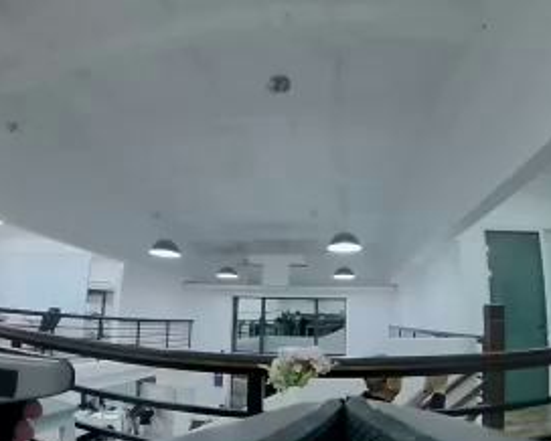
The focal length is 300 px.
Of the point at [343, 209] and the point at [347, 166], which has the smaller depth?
The point at [347, 166]

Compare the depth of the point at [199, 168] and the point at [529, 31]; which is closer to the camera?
The point at [529, 31]

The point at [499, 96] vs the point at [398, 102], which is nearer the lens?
The point at [499, 96]

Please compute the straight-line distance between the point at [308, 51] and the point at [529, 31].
6.1 ft

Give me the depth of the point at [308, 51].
8.8 ft

